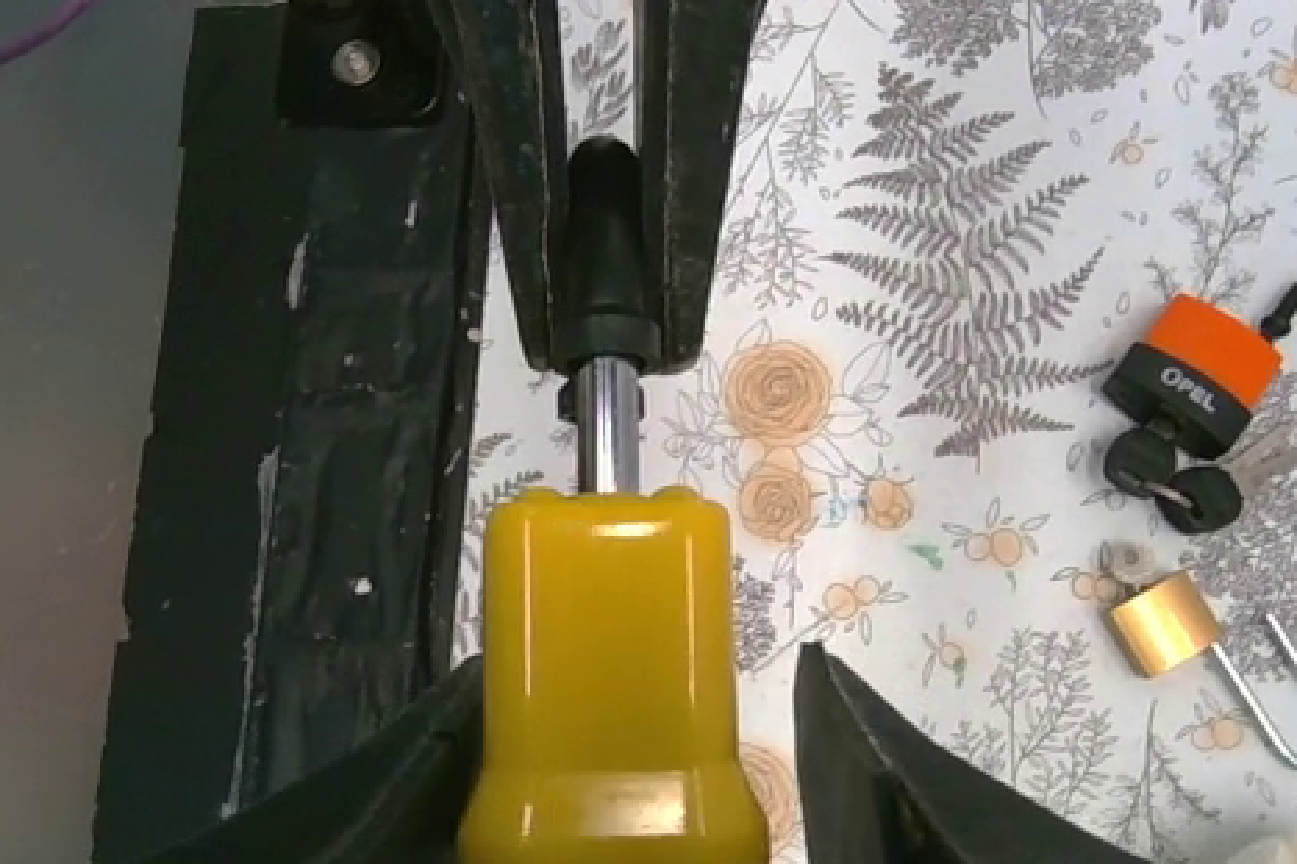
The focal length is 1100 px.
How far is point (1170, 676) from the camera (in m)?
0.368
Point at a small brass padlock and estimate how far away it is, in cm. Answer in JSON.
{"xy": [1165, 623], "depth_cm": 35.9}
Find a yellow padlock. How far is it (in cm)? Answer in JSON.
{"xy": [615, 787], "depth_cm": 9.4}
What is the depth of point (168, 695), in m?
0.407
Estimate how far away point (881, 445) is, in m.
0.393
